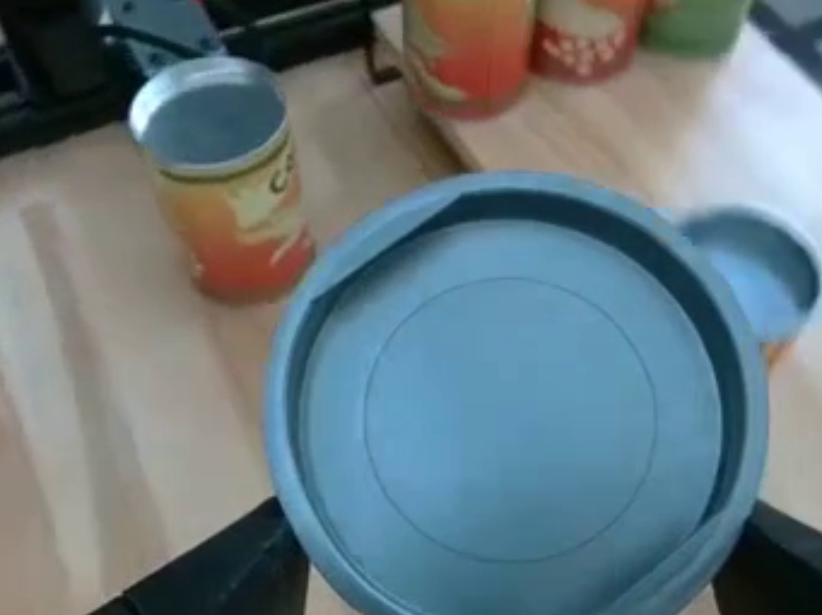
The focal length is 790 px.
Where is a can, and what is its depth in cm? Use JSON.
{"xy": [206, 112], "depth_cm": 33.6}
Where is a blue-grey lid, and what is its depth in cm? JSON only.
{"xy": [517, 396], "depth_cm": 10.4}
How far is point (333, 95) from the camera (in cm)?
48.2
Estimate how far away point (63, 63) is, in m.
0.43
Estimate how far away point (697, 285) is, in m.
0.10
